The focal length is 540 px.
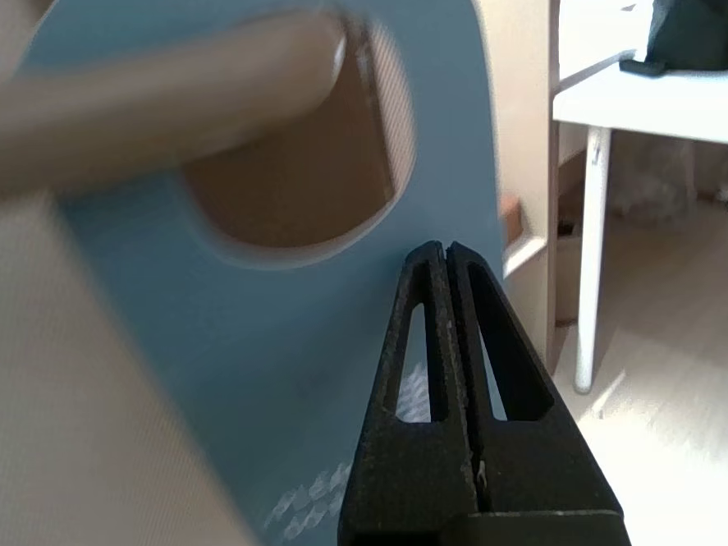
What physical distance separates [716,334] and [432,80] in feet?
4.82

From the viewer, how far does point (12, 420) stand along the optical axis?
152 millimetres

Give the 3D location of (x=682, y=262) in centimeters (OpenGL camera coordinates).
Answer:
(94.2, 3.1, -152.7)

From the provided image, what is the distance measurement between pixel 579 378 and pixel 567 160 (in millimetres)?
552

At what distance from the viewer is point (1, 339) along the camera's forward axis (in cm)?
14.3

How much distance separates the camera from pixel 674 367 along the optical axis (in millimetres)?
1243

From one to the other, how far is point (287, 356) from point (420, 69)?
0.08 m

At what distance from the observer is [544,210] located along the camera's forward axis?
1005 millimetres

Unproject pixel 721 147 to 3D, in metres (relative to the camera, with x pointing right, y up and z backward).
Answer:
(1.105, 0.389, -1.593)

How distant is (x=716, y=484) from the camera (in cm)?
99.7

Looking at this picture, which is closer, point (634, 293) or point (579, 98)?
point (579, 98)

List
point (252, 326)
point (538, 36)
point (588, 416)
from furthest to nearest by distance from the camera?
point (588, 416) > point (538, 36) > point (252, 326)

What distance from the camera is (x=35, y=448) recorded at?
159 millimetres

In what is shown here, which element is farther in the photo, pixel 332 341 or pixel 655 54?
pixel 655 54

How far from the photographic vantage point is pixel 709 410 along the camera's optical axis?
3.707ft

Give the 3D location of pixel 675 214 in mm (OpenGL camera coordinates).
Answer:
(1002, 186, -1662)

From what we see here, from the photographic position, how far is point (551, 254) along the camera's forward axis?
1091 millimetres

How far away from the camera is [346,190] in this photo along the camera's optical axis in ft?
0.41

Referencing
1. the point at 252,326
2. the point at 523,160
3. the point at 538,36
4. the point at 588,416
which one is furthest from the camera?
the point at 588,416

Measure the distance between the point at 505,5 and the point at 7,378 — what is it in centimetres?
84.0

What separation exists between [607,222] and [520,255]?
86.1cm

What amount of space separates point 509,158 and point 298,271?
916mm

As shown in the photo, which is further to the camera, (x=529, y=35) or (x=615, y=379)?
(x=615, y=379)
